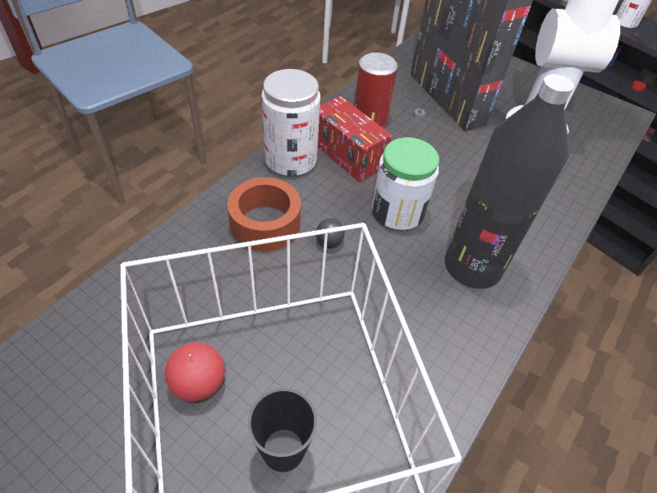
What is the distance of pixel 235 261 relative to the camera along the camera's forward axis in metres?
0.743

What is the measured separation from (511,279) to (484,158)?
224 millimetres

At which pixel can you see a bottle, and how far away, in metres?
(511, 186), 0.587 metres

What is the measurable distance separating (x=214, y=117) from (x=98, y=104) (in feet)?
2.497

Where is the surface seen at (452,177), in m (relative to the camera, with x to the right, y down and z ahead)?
(0.214, -0.120, 0.885)

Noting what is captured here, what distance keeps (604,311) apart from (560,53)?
134.1 centimetres

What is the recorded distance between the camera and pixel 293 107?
75.3 centimetres

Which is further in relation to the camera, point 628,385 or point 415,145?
point 628,385

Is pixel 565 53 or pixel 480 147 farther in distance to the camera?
pixel 480 147

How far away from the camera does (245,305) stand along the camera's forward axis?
2.291 feet

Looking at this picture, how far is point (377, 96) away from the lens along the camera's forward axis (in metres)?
0.892

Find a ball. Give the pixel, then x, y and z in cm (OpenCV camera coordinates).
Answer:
(332, 237), at (0.5, -1.4, 74.1)

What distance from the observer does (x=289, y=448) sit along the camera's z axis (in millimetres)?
579

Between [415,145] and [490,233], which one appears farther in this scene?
[415,145]

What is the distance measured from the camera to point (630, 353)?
68.61 inches

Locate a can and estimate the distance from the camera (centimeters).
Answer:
(375, 86), 87.7 centimeters

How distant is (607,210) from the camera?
1935 millimetres

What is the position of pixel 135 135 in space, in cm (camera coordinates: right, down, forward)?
(-86.3, -49.8, 229.2)

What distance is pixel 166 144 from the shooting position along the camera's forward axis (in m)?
2.267

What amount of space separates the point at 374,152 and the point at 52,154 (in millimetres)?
1857
